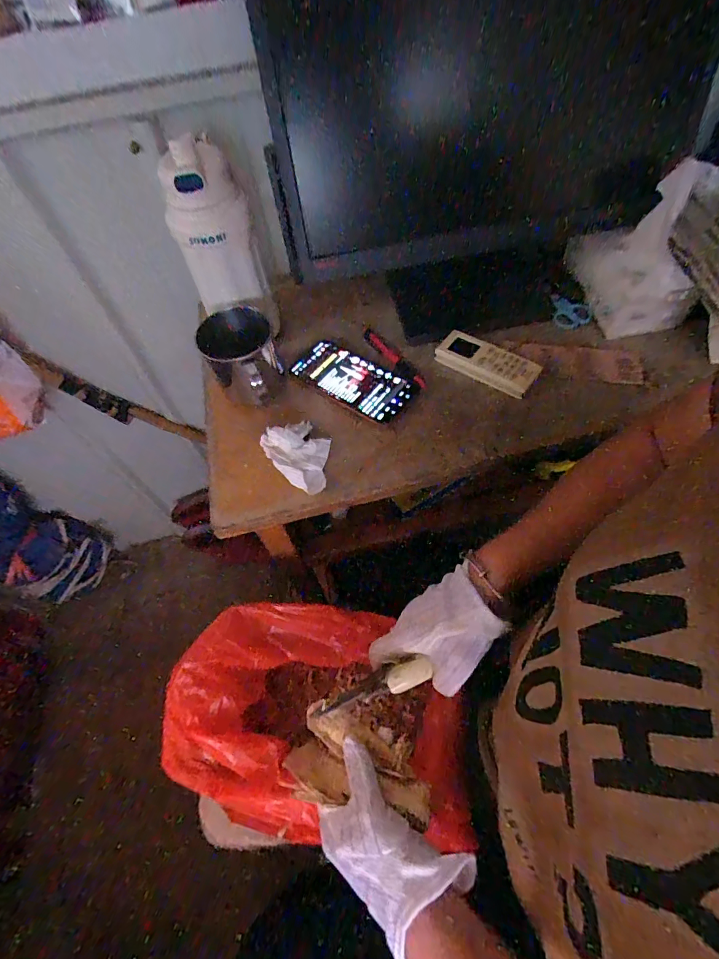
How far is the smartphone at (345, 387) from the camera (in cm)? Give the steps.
Edges: (298, 356), (405, 409)
True size across the line of sight ≈ 15.1 cm
Apparent size = √((405 − 298)² + (409 − 356)²) = 119 px
Focal length ≈ 420 px
Depth = focal length × true size ÷ apparent size = 420 × 15.1 ÷ 119 = 53.3 cm
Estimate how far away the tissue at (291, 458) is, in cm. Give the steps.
Edges: (307, 421), (307, 494)
True size across the line of sight ≈ 8.2 cm
Apparent size = 494 − 421 = 73 px
Depth = focal length × true size ÷ apparent size = 420 × 8.2 ÷ 73 = 47.2 cm
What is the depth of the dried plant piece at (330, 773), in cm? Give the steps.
Edges: (284, 759), (429, 797)
True size across the line of sight ≈ 12.8 cm
Apparent size = √((429 − 284)² + (797 − 759)²) = 150 px
Depth = focal length × true size ÷ apparent size = 420 × 12.8 ÷ 150 = 35.8 cm
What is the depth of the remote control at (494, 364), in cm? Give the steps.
Edges: (439, 343), (532, 384)
True size across the line of sight ≈ 12.6 cm
Apparent size = √((532 − 439)² + (384 − 343)²) = 102 px
Depth = focal length × true size ÷ apparent size = 420 × 12.6 ÷ 102 = 51.9 cm
